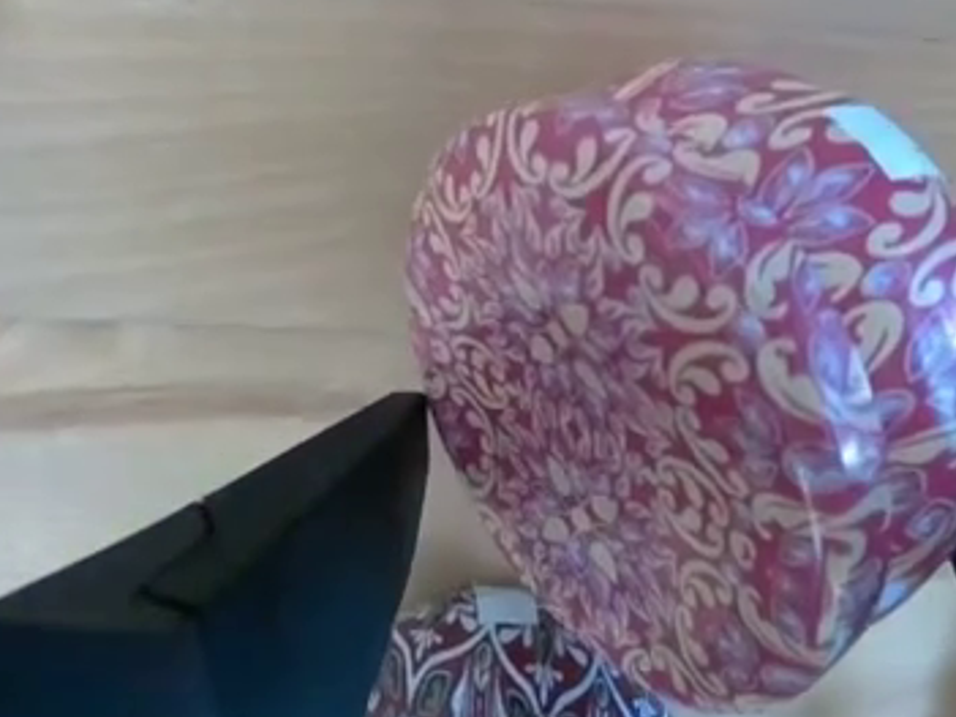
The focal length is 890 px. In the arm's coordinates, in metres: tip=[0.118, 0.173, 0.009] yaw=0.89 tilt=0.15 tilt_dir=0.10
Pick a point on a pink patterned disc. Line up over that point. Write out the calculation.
Pink patterned disc: at (712, 344)
Going straight down, the gripper lands at: (688, 433)
Error right in the image ~ -0.004 m
Error up in the image ~ 0.027 m
Image right, in the arm's axes = (cos(yaw), sin(yaw)) = (cos(0.89), sin(0.89)) = (0.629, 0.777)
Image up, in the arm's axes = (-sin(yaw), cos(yaw)) = (-0.777, 0.629)
Move = error right * image right + error up * image up = -0.004 * (0.629, 0.777) + 0.027 * (-0.777, 0.629) = (-0.023, 0.014) m
Target = tip + move = (0.118, 0.173) + (-0.023, 0.014) = (0.095, 0.187) m
Length of the move = sqrt((-0.023)**2 + 0.014**2) = 0.027 m
Lined up before the move (within 0.02 m)? 0.027 >= 0.02, so no
